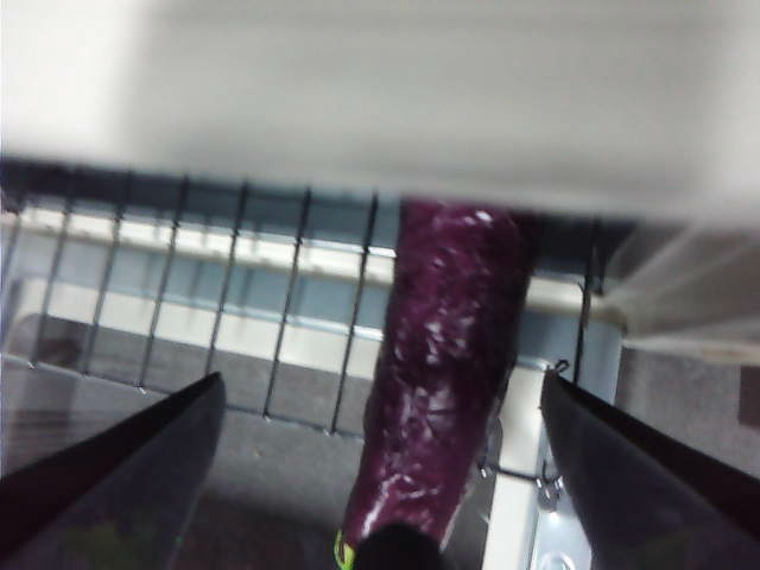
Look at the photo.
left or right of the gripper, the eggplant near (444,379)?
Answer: Right
